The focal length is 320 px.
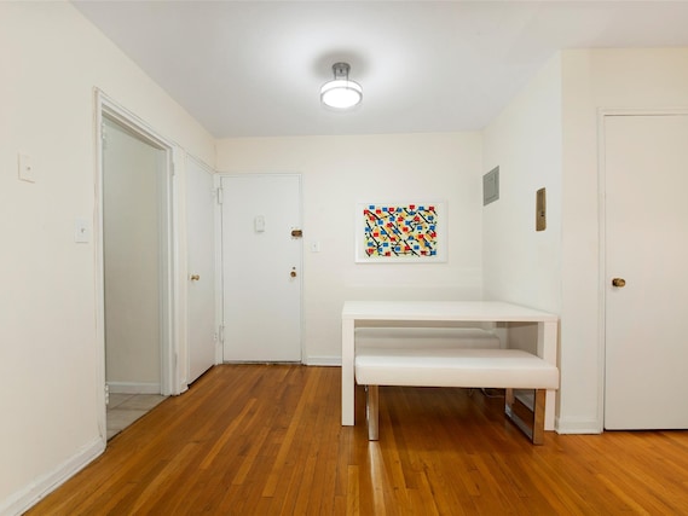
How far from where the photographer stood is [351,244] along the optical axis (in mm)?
3252

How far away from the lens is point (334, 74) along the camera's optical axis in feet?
6.96

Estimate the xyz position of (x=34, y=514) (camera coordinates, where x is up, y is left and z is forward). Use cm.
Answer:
(-106, 128, 128)

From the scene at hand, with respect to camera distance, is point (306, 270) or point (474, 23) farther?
point (306, 270)

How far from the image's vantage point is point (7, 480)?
4.06ft

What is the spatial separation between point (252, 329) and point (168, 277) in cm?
108

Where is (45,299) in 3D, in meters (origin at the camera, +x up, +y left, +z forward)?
(-0.18, 1.34, 1.39)

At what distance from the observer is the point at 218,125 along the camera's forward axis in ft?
9.67

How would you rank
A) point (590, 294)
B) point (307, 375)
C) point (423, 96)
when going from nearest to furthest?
point (590, 294) → point (423, 96) → point (307, 375)

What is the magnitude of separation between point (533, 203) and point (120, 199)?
3153 mm

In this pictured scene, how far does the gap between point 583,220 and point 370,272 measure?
1778 millimetres

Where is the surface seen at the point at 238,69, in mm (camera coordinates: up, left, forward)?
(1238, 694, 2078)

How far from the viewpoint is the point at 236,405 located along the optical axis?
7.63 feet

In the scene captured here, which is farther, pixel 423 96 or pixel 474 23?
pixel 423 96

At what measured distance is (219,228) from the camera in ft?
10.6

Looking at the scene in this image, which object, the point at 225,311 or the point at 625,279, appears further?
the point at 225,311

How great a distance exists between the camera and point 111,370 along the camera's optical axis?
100 inches

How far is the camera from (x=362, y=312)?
2053 mm

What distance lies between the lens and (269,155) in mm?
3264

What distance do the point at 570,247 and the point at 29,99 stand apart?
2.86 metres

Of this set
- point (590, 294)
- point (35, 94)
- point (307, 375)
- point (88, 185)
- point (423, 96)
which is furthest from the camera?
point (307, 375)

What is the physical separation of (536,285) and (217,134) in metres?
3.12

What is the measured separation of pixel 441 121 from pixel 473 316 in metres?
1.90
